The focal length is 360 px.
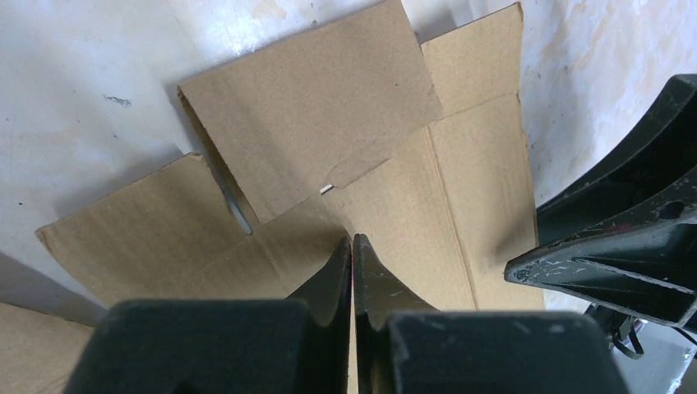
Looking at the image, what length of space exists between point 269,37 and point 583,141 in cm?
24.0

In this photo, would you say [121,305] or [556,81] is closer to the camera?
[121,305]

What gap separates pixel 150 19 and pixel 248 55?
2.8cm

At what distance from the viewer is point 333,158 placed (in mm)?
135

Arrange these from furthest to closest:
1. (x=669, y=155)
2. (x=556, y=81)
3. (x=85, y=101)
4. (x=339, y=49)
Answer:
1. (x=556, y=81)
2. (x=669, y=155)
3. (x=339, y=49)
4. (x=85, y=101)

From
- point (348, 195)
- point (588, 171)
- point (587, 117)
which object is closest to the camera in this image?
point (348, 195)

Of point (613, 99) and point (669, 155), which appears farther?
point (613, 99)

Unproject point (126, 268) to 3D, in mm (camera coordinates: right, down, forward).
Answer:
(-70, 22, 108)

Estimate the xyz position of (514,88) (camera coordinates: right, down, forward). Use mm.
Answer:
(81, -55, 177)

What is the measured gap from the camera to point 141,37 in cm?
9.7

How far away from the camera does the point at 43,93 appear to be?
0.09 meters

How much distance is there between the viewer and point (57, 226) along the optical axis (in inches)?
3.76

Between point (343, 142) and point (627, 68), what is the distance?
26.0cm

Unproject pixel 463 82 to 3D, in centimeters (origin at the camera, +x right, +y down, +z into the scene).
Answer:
(5.0, -5.2, 16.2)

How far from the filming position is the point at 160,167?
0.353ft

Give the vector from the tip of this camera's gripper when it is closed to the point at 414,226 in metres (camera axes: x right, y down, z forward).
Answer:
(0.029, -0.005, 0.024)

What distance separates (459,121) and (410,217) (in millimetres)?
51

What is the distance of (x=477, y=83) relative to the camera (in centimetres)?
16.6

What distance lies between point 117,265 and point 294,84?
79 millimetres

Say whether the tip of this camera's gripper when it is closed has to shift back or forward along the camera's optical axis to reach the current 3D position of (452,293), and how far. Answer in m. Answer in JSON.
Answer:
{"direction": "forward", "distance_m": 0.051}

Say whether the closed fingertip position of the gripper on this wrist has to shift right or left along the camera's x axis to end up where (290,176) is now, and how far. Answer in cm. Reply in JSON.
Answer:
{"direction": "left", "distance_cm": 2.3}

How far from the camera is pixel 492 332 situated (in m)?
0.03

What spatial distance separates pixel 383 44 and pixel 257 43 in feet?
0.16

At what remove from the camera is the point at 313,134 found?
128mm

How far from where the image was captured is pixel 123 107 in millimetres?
99

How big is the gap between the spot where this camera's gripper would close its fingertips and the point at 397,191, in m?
0.03

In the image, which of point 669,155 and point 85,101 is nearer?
point 85,101
